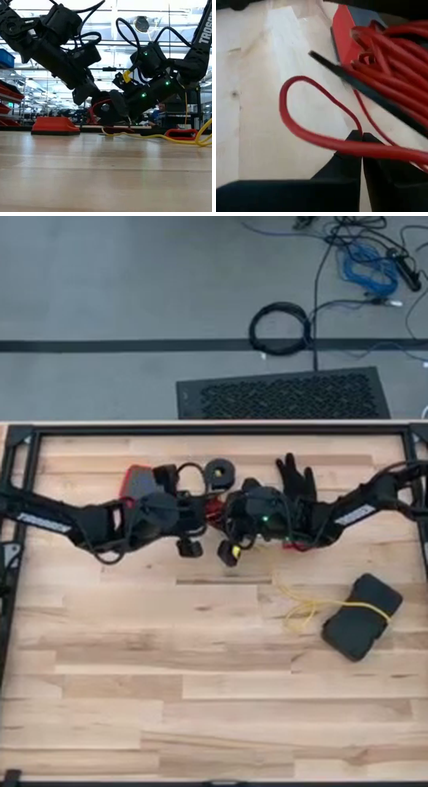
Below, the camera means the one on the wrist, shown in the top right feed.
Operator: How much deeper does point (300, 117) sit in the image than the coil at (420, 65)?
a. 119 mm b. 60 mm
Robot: a. 119 mm
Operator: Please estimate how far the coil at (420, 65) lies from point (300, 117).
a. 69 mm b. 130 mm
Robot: b. 130 mm
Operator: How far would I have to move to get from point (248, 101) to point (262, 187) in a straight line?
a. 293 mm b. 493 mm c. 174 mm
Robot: c. 174 mm
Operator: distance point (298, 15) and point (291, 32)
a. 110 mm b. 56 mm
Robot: b. 56 mm
